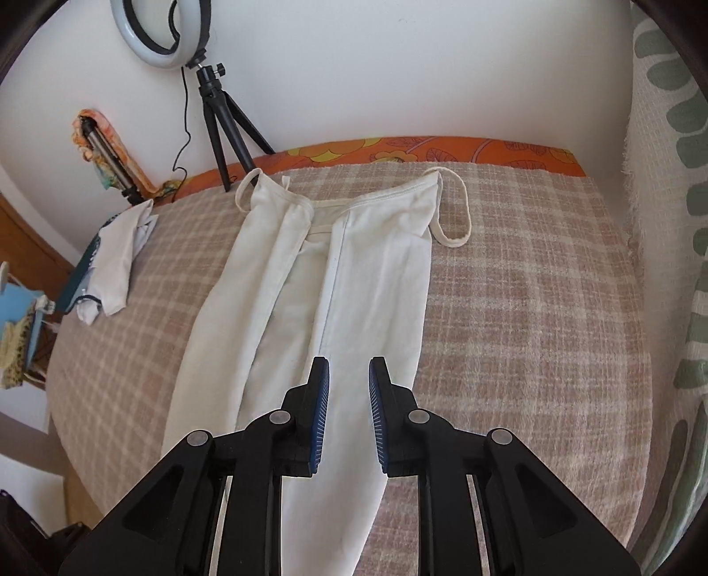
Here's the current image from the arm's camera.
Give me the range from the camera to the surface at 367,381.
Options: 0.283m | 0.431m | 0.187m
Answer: 0.187m
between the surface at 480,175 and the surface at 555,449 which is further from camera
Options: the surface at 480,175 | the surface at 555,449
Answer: the surface at 480,175
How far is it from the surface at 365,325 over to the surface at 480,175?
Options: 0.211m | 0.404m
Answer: 0.211m
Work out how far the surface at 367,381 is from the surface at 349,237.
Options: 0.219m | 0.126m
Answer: 0.126m
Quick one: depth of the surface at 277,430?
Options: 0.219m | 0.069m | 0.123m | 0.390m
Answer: 0.069m
